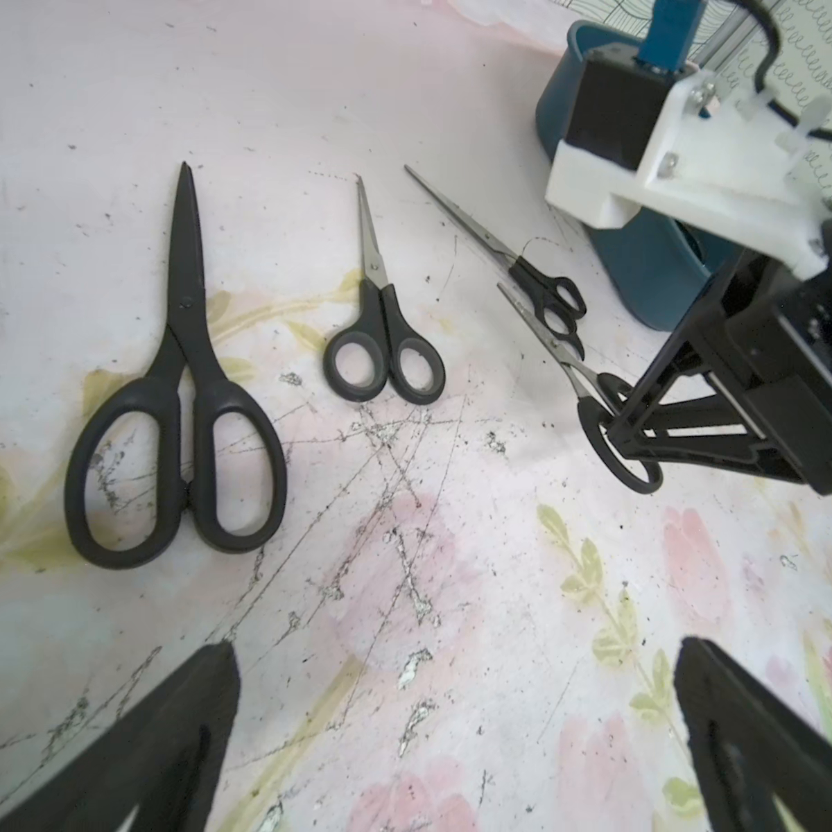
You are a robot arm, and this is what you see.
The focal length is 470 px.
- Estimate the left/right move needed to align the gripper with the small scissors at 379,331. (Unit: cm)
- 4 centimeters to the left
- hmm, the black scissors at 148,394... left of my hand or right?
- Left
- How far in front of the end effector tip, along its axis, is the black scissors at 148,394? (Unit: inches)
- Around 4 inches
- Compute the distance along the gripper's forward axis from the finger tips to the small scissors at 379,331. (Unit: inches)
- Around 7 inches
